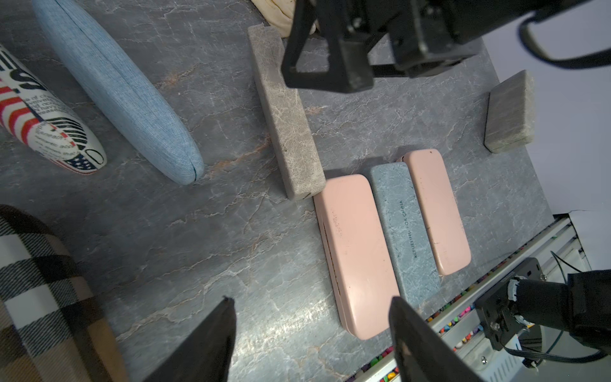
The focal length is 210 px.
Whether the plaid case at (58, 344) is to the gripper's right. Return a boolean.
False
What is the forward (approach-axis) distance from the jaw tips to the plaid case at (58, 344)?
Roughly 0.8cm
